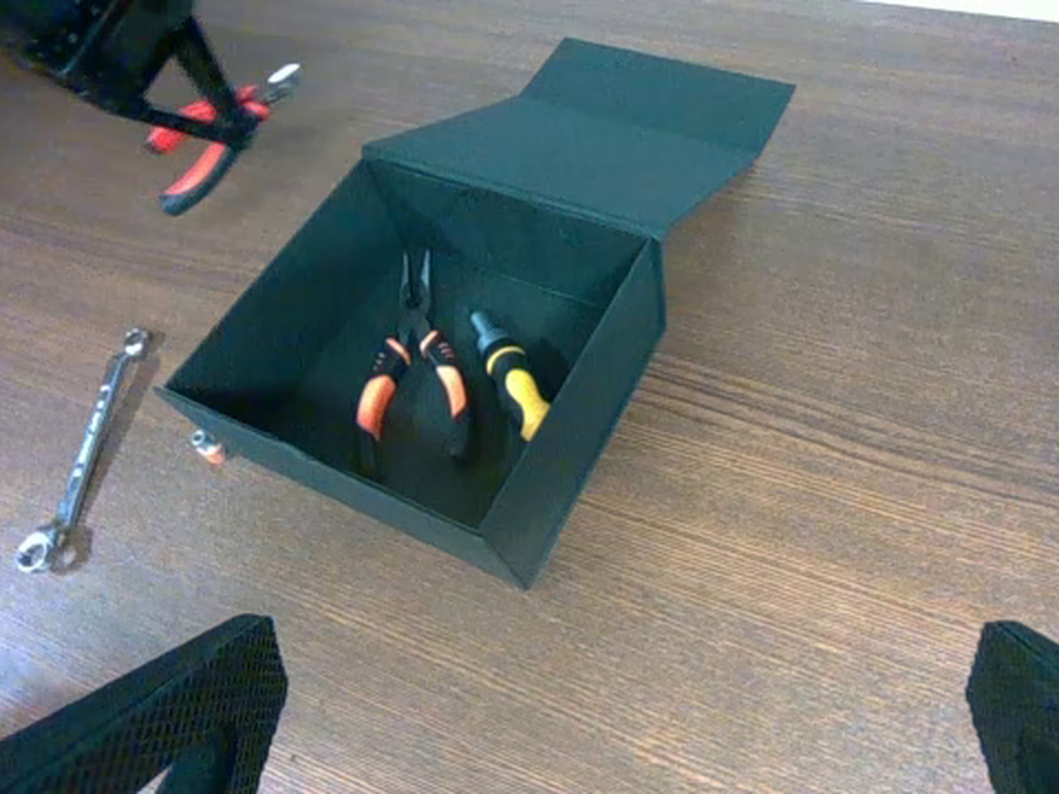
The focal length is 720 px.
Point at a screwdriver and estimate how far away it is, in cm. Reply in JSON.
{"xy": [501, 353], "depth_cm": 41.5}
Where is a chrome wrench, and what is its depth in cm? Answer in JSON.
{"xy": [36, 559], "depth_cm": 40.7}
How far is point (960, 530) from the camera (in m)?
0.366
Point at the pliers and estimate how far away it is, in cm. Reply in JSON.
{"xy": [418, 338], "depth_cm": 44.8}
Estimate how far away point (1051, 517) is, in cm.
36.5
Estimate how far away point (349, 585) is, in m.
0.383
